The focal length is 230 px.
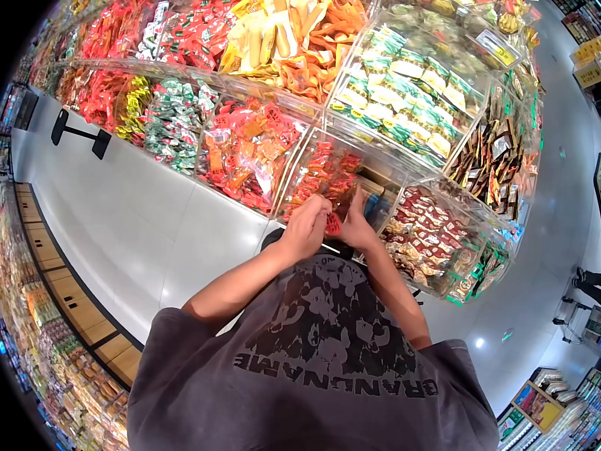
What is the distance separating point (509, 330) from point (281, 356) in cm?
269.5

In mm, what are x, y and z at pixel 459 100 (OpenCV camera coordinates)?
(295, -244, 312)

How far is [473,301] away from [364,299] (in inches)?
75.31

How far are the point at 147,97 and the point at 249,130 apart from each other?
502 millimetres

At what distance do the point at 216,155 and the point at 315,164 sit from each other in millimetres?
243

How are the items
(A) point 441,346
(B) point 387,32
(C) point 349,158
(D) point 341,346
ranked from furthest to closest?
(C) point 349,158 → (B) point 387,32 → (A) point 441,346 → (D) point 341,346

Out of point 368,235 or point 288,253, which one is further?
point 368,235

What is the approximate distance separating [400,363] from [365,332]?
72 millimetres

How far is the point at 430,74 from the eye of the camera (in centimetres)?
30.8

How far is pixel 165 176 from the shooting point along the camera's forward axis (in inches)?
58.92

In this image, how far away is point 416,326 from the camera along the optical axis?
35.1cm

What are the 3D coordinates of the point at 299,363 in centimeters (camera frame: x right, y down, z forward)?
(-0.5, 14.3, 20.8)

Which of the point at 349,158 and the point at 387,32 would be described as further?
the point at 349,158

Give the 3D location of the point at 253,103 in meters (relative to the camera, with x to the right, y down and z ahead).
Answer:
(-0.107, -0.260, 0.440)

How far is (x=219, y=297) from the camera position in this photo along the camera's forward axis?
357 millimetres

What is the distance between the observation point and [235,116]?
1.614ft

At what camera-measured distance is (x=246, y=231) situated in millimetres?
1540

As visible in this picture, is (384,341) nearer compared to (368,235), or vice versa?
(384,341)

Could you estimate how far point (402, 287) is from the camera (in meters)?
0.395

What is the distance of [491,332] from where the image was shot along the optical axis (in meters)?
1.503

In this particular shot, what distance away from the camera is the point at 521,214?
0.522m

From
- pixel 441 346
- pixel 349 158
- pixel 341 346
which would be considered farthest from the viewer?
pixel 349 158

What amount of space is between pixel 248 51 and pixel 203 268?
1444 millimetres
